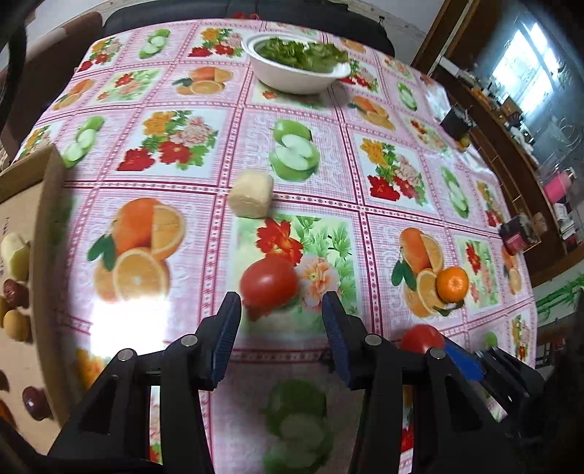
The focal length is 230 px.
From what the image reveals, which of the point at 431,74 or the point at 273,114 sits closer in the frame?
the point at 273,114

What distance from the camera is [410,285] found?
0.564 feet

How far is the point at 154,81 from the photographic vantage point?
0.22 m

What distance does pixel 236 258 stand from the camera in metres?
0.15

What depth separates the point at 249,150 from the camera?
0.20 meters

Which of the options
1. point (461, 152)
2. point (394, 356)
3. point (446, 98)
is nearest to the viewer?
point (394, 356)

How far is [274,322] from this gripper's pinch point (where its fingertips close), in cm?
2.2

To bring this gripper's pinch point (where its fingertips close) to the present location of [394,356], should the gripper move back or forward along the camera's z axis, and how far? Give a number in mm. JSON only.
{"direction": "back", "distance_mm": 64}

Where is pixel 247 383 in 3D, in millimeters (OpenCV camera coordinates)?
(-21, 91, 119)

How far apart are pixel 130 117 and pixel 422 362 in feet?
1.06

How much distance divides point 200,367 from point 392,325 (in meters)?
0.15

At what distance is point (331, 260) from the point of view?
6.57 inches

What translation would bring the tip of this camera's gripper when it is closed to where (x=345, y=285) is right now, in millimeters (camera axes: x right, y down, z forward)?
(49, 0, 30)

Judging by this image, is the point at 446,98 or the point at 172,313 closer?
the point at 172,313

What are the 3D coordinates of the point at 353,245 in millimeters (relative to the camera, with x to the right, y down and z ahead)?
(59, 5, 177)

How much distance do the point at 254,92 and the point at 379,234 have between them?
0.23 metres

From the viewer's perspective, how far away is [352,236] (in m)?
0.18

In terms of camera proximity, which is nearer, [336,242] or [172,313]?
[172,313]

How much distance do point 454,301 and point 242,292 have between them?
184 millimetres

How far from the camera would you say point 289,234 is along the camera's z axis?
6.68 inches

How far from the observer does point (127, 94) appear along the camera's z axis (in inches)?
8.02

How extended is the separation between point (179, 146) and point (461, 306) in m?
0.32

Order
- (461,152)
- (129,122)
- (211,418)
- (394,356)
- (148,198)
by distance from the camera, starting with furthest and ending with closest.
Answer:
(461,152) → (129,122) → (148,198) → (211,418) → (394,356)

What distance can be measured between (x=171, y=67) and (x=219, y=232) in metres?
0.30

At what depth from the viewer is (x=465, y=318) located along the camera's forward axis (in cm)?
16.8

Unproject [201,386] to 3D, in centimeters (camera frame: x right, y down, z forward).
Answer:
(-2.8, 5.3, 6.4)

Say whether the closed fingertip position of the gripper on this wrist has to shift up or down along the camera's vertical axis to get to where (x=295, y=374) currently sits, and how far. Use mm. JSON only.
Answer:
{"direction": "down", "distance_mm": 53}
